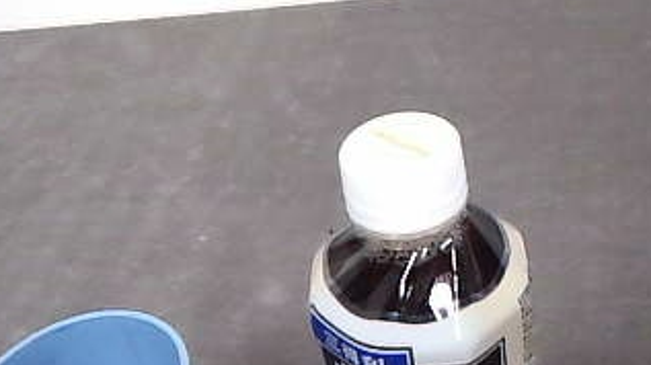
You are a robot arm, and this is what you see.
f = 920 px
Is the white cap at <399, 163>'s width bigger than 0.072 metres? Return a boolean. false
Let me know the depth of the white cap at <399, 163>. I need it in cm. roughly 21.7 centimetres
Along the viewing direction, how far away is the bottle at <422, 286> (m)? roughly 0.225 metres
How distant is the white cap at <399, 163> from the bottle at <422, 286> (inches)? roughly 1.2 inches
